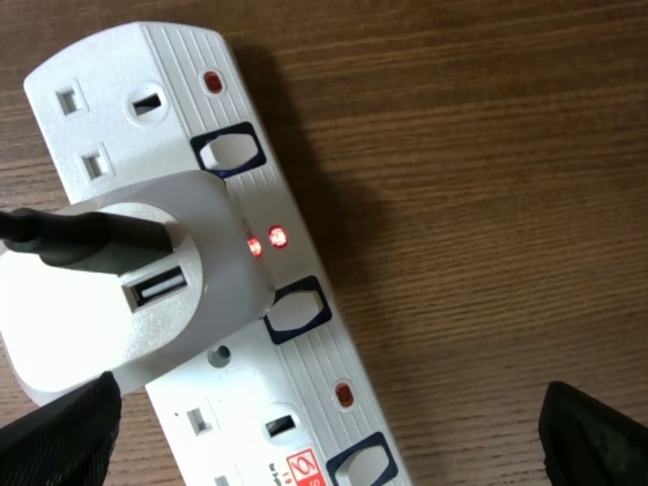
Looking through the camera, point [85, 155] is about 13.9 cm away.
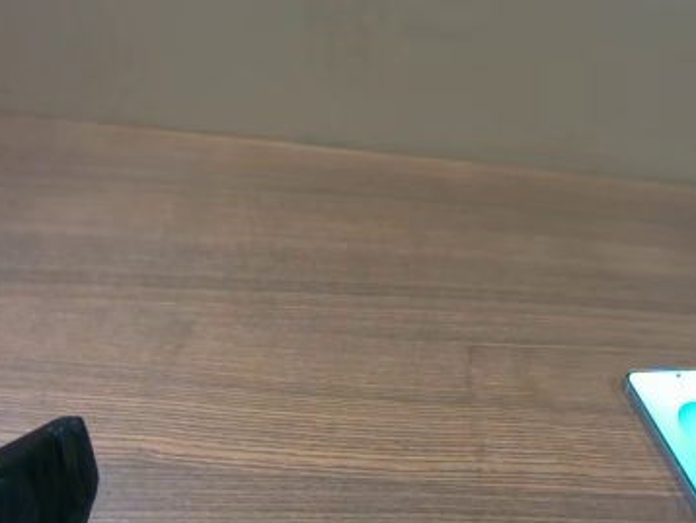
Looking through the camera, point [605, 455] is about 32.0 cm away.
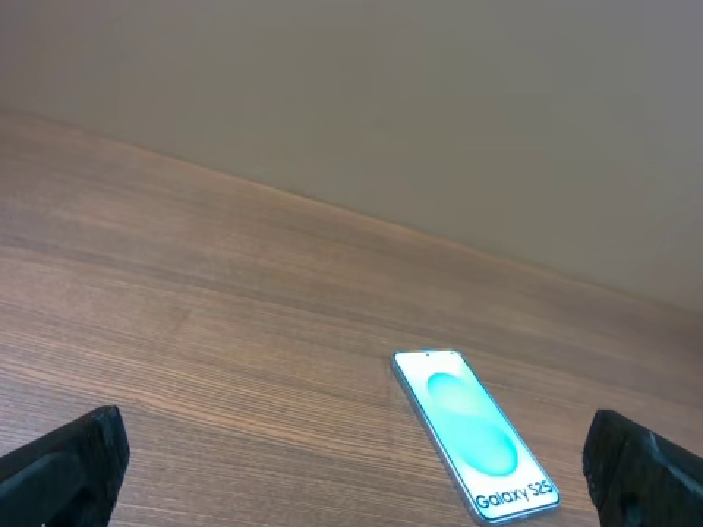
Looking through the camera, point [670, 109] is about 55.0 cm away.
